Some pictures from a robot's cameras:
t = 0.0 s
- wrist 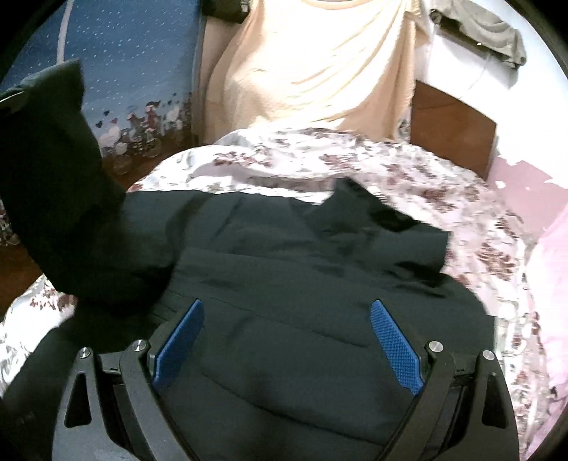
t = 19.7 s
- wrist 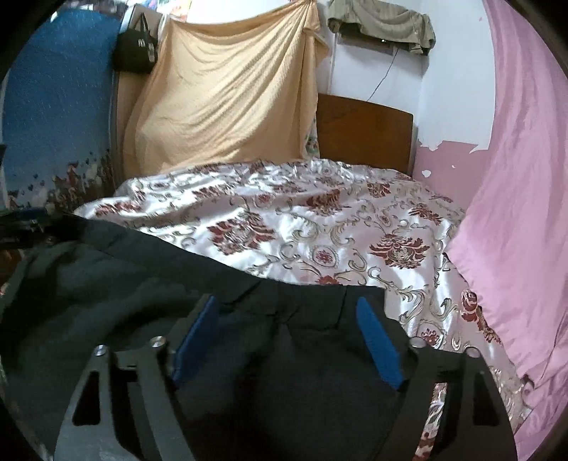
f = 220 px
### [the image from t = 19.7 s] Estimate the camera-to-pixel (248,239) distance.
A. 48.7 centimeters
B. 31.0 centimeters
A

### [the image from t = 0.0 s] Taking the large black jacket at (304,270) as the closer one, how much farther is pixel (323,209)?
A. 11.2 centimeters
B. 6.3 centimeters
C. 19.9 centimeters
B

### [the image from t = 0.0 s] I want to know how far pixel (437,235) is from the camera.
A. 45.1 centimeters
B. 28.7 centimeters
B

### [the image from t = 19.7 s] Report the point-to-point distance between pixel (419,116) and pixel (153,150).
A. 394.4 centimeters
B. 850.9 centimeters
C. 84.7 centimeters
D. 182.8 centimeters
D

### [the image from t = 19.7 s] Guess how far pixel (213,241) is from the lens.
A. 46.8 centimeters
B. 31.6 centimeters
A

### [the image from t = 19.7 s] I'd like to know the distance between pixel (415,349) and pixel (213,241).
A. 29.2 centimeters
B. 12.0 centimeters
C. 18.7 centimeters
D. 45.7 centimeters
D

